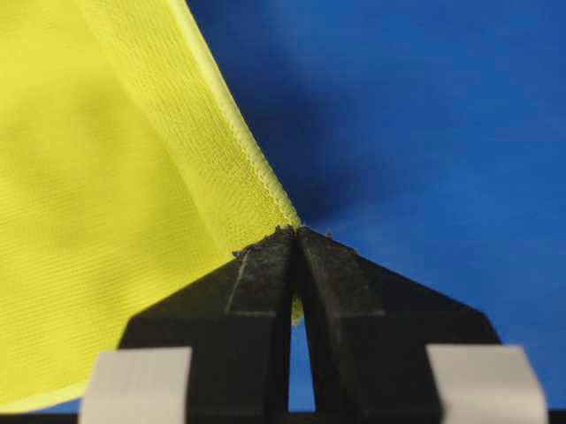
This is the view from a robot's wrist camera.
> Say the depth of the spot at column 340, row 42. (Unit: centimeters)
It's 26.7 centimeters away.
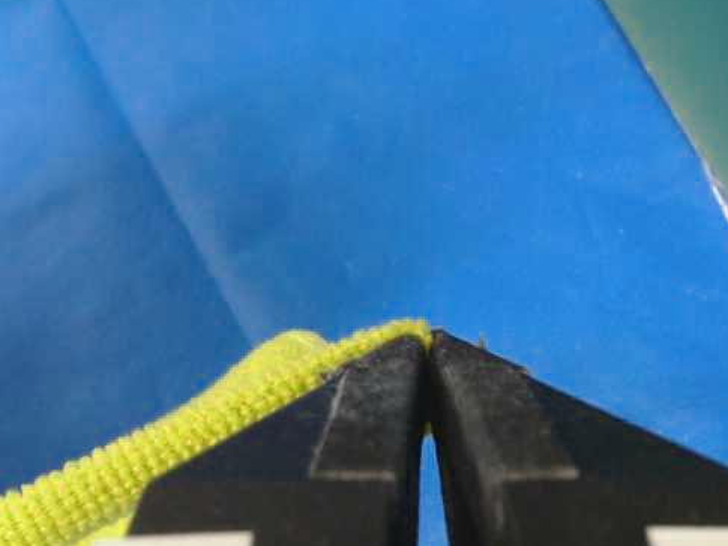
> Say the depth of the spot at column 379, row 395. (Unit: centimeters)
It's 11.6 centimeters away.
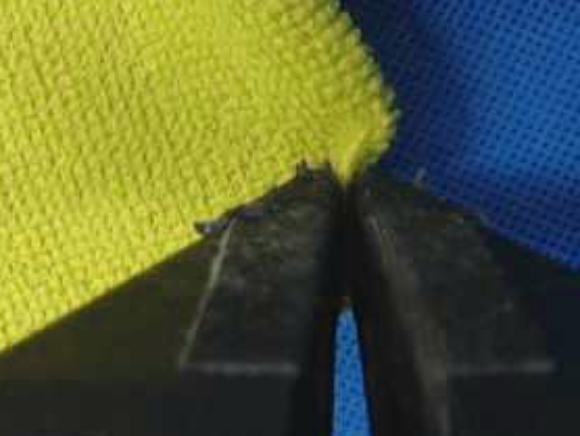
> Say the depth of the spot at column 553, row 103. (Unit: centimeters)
It's 17.4 centimeters away.
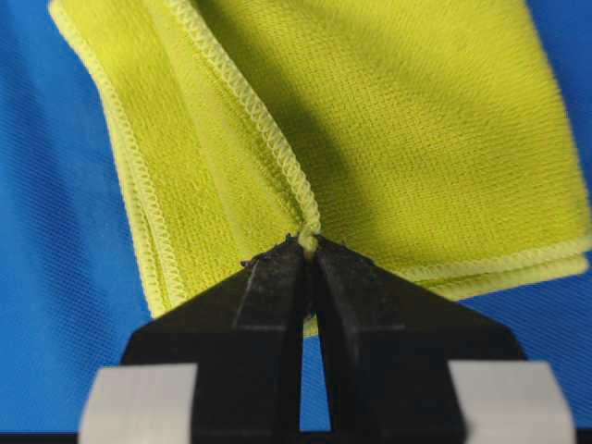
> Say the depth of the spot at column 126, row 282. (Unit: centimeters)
It's 22.5 centimeters away.
